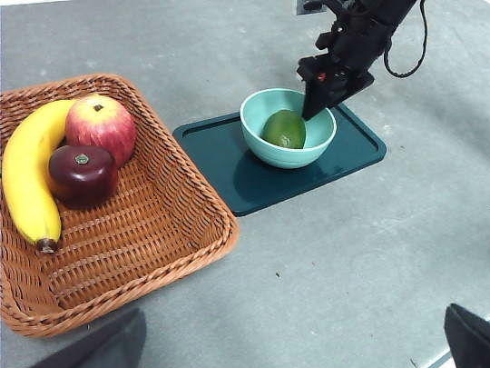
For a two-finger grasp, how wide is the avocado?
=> 0.051 m
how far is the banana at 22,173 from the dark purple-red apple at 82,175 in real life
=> 0.060 m
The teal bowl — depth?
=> 0.484 m
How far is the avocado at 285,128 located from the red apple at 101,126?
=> 0.202 m
